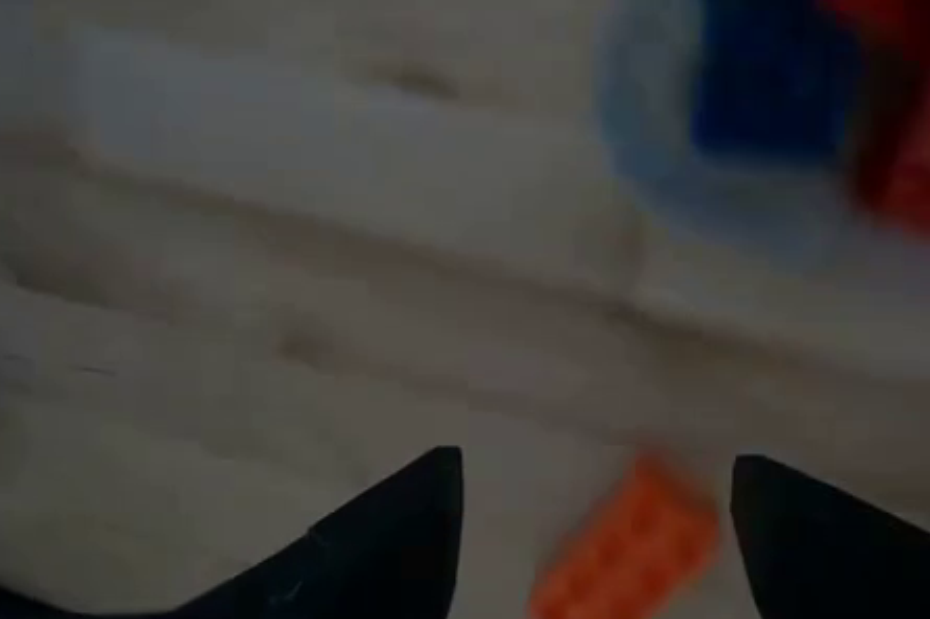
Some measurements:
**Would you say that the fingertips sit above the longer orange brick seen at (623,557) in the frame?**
Yes.

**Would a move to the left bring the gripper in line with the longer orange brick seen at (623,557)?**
no

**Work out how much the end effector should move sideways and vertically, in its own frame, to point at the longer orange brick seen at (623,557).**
Go 1 centimeter to the right and 7 centimeters down.

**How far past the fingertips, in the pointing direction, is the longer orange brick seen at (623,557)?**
It's 8 centimeters.

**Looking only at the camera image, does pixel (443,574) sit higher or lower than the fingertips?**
In the camera image, pixel (443,574) appears lower than the fingertips.

